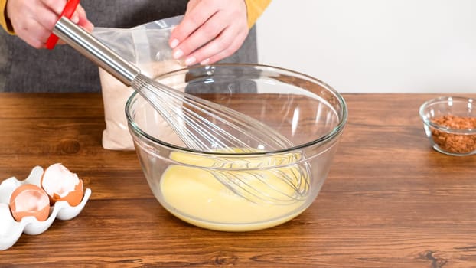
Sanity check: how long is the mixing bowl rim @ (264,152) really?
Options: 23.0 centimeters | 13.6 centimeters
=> 23.0 centimeters
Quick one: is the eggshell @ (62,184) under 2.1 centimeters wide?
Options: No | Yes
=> No
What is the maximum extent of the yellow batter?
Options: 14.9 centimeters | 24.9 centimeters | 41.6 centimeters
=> 14.9 centimeters
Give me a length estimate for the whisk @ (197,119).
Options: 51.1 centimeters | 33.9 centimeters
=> 33.9 centimeters
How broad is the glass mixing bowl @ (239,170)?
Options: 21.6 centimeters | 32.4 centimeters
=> 21.6 centimeters
